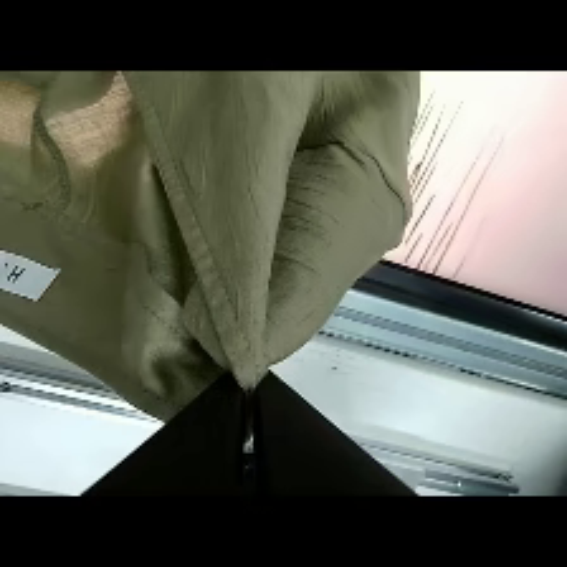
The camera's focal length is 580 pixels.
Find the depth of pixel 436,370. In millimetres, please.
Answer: Looks like 435 millimetres.
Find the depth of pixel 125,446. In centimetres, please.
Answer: Approximately 45.4 centimetres.
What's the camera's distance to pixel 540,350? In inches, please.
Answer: Its depth is about 17.0 inches.
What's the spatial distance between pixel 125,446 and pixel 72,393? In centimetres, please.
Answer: 6.1 centimetres or so.
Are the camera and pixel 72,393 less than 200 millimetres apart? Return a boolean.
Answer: False
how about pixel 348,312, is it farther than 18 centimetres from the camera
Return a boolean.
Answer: True
